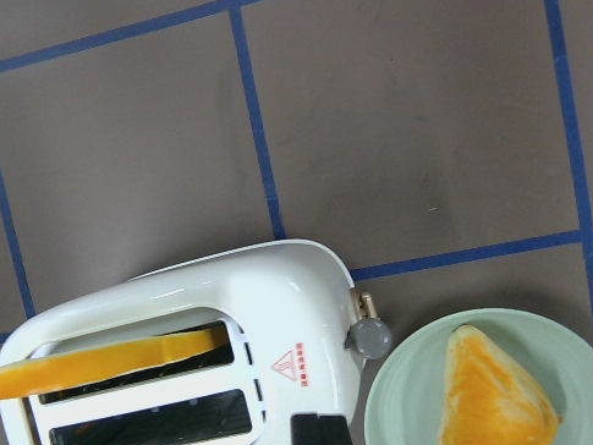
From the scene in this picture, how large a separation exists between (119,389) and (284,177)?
215mm

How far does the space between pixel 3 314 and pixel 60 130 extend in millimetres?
180

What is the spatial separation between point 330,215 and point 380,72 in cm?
11.9

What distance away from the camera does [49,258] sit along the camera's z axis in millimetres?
502

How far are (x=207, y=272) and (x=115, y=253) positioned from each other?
198 mm

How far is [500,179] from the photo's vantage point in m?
0.450

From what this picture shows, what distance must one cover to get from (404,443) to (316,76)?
31.1 centimetres

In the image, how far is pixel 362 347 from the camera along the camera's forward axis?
333 mm

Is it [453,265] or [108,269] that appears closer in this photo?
[453,265]

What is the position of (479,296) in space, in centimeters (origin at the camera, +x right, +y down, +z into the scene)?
(14.7, 6.0, 46.0)

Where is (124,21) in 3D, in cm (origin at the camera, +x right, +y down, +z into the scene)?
(-14.3, -16.7, 47.3)

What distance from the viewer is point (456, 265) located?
1.509ft

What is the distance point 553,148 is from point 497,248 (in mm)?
87

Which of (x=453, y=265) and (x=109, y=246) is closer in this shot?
(x=453, y=265)

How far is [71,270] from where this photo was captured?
50.1 centimetres

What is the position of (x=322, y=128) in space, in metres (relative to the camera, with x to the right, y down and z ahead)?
(0.021, -0.075, 0.463)

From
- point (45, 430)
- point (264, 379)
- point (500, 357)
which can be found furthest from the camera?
point (500, 357)

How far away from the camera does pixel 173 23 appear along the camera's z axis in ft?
1.538

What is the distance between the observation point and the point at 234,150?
1.551 feet

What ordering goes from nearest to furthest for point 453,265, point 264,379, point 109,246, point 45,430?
point 264,379
point 45,430
point 453,265
point 109,246

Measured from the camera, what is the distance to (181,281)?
0.328 metres

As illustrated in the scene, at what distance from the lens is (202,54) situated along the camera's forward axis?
46.8cm
